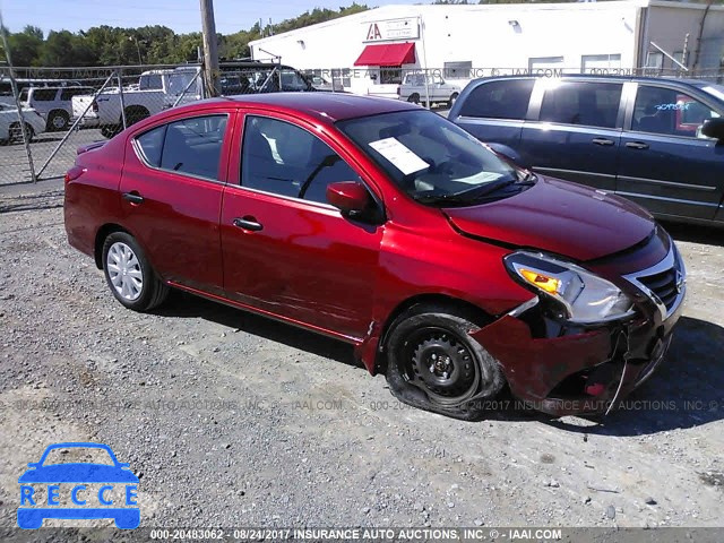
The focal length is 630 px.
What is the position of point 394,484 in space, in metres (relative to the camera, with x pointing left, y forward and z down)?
(-0.15, 3.01, 1.02)

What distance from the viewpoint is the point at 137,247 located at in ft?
15.7

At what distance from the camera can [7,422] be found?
142 inches

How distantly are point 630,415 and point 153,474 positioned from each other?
2.56 metres

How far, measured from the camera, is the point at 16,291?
5691mm

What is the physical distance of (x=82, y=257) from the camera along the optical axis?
666cm

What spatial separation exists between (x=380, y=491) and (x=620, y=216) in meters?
2.11

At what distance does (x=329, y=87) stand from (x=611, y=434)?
3025 cm

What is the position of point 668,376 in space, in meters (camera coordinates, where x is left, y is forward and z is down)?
(-1.90, 3.91, 0.65)

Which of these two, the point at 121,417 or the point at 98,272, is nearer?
the point at 121,417

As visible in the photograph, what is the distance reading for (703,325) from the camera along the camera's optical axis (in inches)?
182

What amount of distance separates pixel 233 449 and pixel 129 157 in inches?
103

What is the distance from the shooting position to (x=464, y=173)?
4.01 m

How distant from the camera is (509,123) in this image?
23.9 ft

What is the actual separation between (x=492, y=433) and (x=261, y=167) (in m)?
2.17

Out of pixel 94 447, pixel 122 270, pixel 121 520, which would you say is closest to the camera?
pixel 121 520

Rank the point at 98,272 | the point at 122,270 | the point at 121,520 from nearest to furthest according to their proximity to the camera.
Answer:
the point at 121,520, the point at 122,270, the point at 98,272

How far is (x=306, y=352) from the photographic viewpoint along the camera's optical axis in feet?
14.4

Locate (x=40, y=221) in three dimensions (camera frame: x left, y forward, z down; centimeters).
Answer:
(428, 839, -67)

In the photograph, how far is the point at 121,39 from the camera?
78750mm

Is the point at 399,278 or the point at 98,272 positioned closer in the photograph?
the point at 399,278

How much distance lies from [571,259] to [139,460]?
2412 millimetres

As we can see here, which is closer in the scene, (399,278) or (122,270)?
(399,278)
